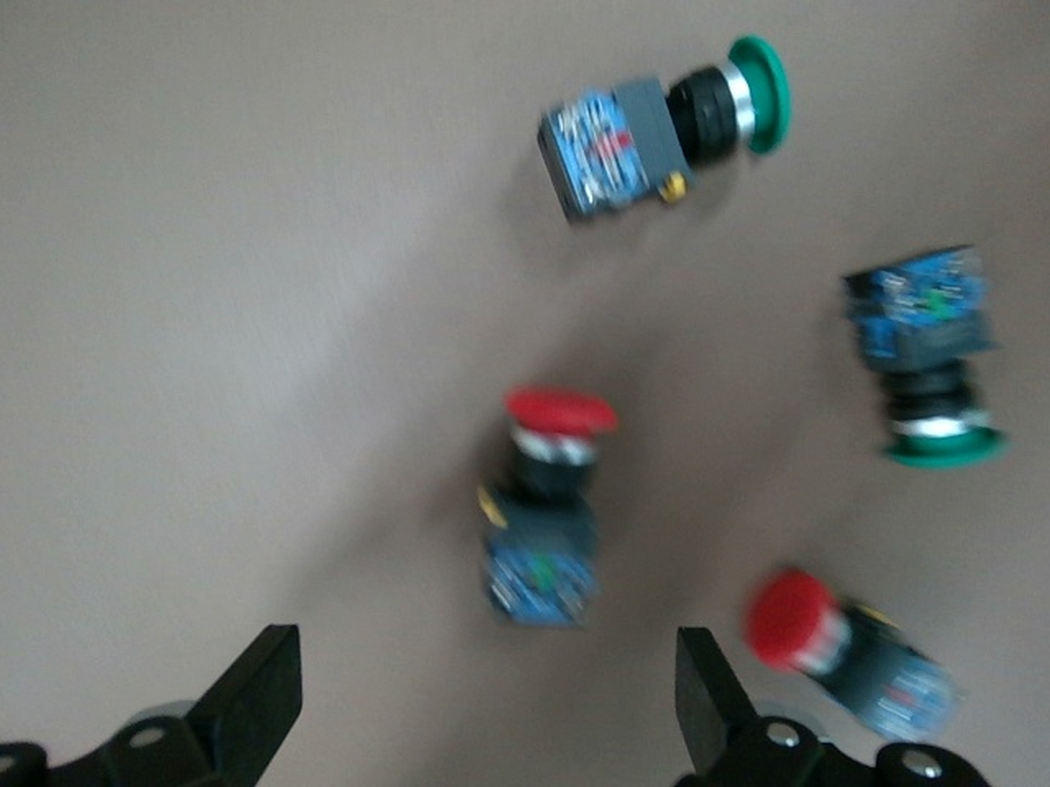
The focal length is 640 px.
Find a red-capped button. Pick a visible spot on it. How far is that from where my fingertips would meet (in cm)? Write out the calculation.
Where the fingertips would meet: pixel (490, 640), depth ≈ 16.4 cm
Red-capped button: pixel (548, 410), depth ≈ 21.1 cm
Ahead = object depth − fingertip depth = 21.1 − 16.4 = 4.7 cm
Right of the fingertips ≈ 1.7 cm
Down from the fingertips ≈ -5.9 cm
Total distance = √(ahead² + right² + down²) = √(4.7² + 1.7² + (-5.9)²) = 7.7 cm
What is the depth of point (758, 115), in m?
0.214
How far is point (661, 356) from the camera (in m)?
0.244
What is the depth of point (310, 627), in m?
0.239
